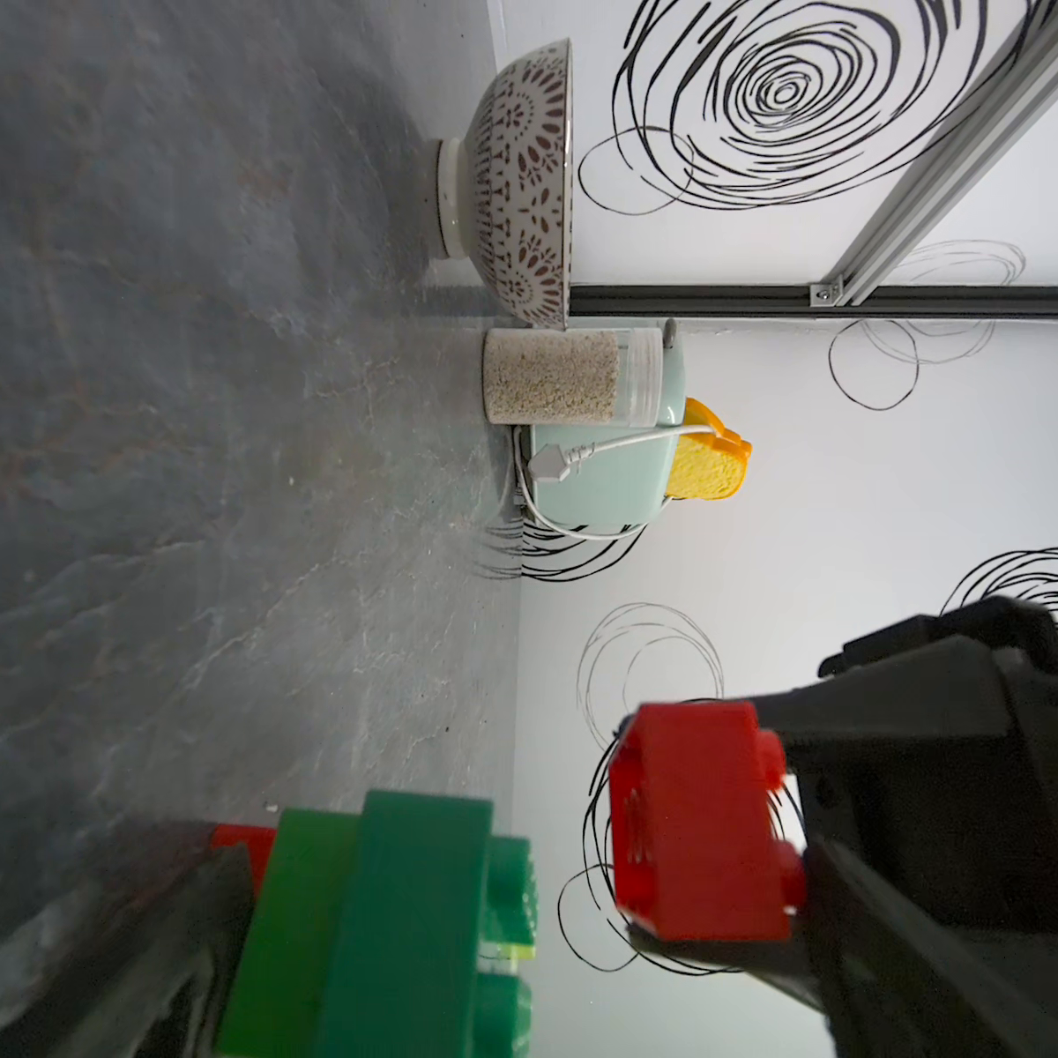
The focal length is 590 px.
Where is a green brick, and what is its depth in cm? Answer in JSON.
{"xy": [270, 1023], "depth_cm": 7.5}
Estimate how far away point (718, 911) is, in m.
0.09
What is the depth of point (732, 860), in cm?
8.9
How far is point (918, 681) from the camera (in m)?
0.13
